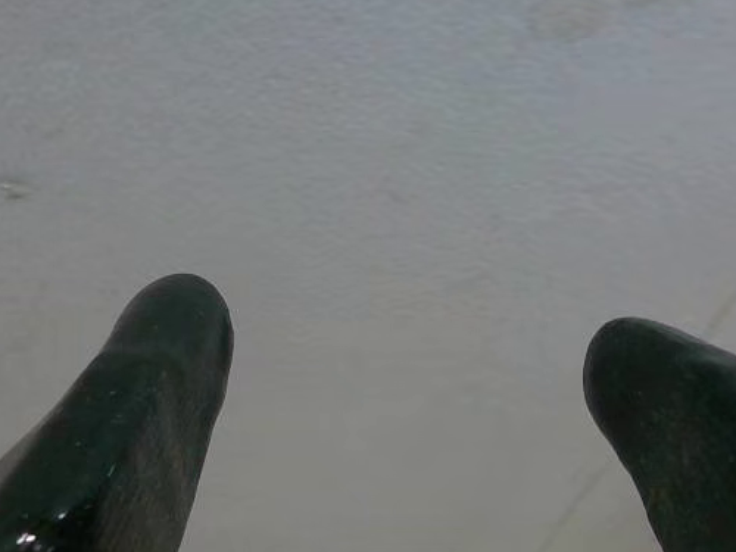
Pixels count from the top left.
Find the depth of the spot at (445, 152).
29.9 centimeters
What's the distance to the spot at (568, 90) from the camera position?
28.9 centimeters
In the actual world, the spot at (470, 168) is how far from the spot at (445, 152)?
1.8 centimeters
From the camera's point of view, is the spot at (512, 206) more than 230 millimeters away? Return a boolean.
true
